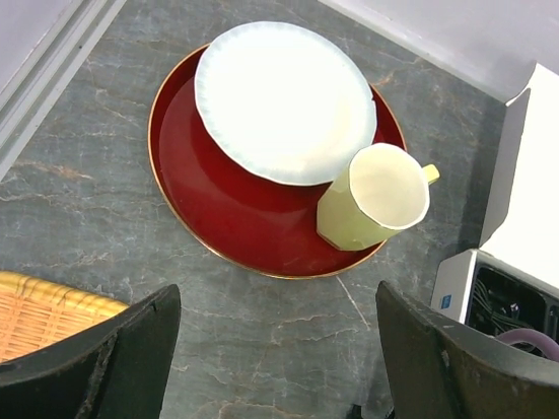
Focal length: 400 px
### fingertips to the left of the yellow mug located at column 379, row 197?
yes

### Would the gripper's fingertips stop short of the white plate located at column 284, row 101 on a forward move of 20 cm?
yes

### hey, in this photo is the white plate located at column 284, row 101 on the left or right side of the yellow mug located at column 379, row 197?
left

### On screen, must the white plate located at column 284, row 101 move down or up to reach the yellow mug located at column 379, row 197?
down

